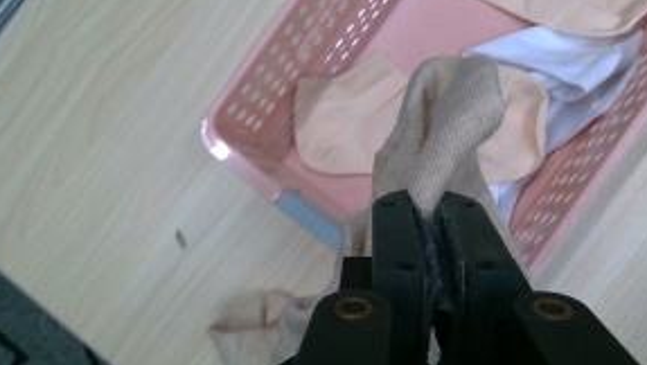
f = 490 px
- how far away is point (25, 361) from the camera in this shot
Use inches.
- Maybe 42.5in.
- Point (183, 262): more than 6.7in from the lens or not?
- yep
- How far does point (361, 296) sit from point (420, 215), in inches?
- approx 1.6in
